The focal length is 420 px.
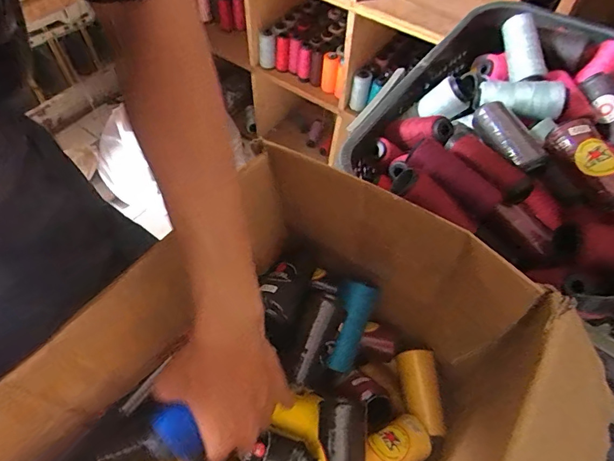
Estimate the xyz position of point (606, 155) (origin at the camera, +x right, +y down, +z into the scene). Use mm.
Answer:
(330, -82, 460)

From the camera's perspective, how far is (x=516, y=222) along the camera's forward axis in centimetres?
51.3

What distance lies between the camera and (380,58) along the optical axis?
3.984ft

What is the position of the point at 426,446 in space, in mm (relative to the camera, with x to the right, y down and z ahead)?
(135, 243, 471)

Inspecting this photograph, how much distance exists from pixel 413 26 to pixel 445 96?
46.6 centimetres

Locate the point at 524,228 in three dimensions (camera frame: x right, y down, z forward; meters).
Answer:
(0.267, -0.003, 0.511)

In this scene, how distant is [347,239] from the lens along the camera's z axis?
0.469 meters

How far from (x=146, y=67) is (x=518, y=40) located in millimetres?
573

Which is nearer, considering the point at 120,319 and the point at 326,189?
the point at 120,319

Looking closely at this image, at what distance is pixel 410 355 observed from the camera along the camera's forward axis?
545 mm

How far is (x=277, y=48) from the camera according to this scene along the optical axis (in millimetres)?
1275

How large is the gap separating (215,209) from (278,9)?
1151 mm

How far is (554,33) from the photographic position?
637mm

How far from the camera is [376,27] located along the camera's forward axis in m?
1.068

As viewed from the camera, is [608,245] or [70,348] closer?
[70,348]

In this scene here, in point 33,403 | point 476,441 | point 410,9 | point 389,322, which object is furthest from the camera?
point 410,9

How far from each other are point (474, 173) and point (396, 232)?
0.151 metres

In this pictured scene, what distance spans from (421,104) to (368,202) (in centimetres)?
29.9

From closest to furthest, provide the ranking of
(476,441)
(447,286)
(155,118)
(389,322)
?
(155,118)
(447,286)
(476,441)
(389,322)

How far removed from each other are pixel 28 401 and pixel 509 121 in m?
0.581

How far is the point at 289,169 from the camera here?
0.439 metres

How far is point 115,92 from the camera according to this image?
1.405 m
